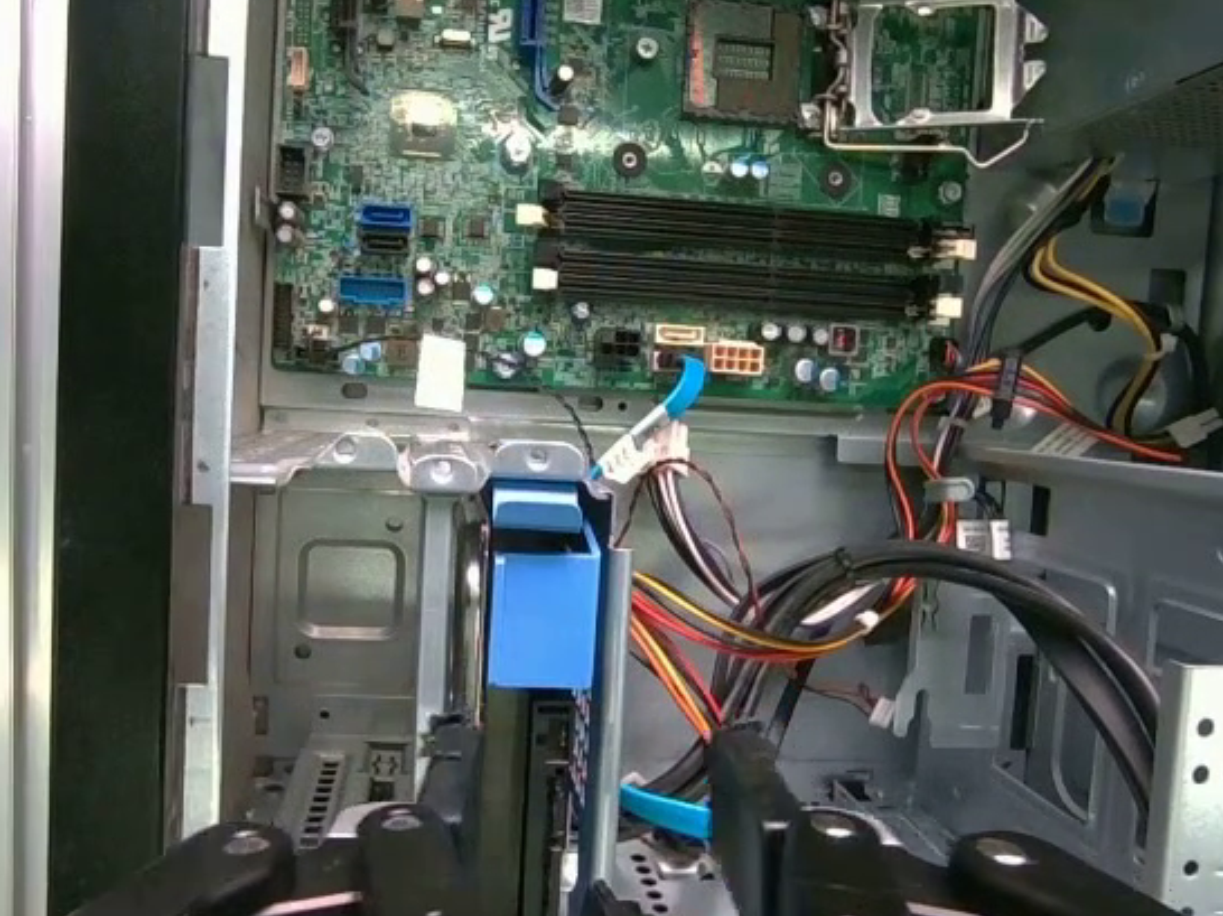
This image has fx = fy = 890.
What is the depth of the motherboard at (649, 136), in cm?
30.5
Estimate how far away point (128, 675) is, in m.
0.148
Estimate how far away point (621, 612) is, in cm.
18.2
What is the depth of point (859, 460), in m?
0.328
